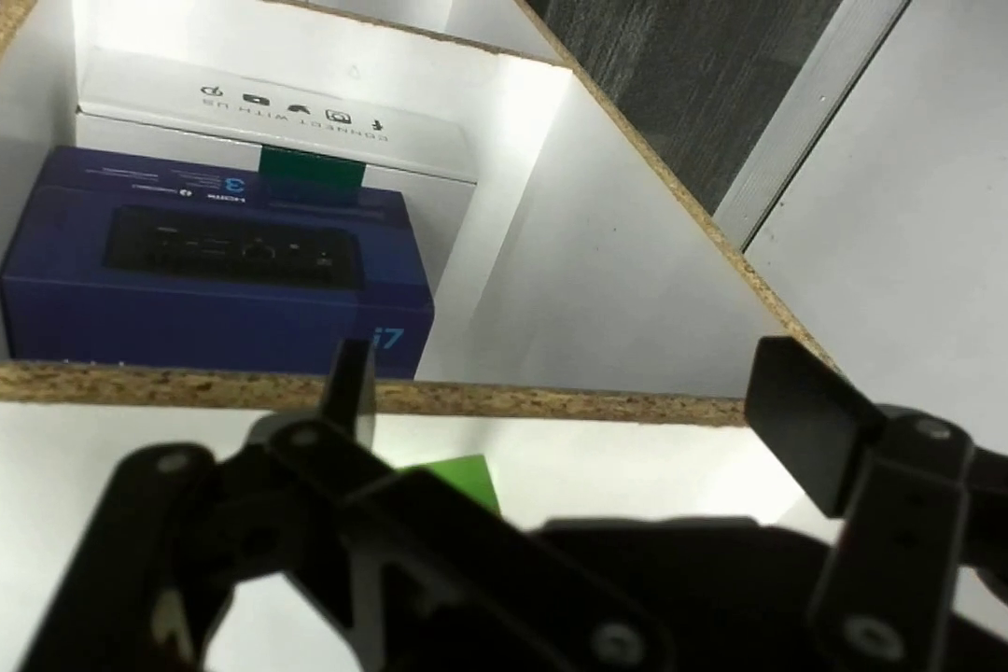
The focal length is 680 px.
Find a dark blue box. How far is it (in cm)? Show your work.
Location: (185, 264)
Edge pixels: (8, 251), (424, 274)
Apparent span = √((424 − 8)² + (274 − 251)²) = 417 px
Real span ≈ 17.0 cm
Distance from the camera = focal length × real span / apparent span = 680 × 17.0 / 417 = 27.7 cm
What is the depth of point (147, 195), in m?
0.314
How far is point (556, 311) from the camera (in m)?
0.406
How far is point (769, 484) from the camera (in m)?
0.226
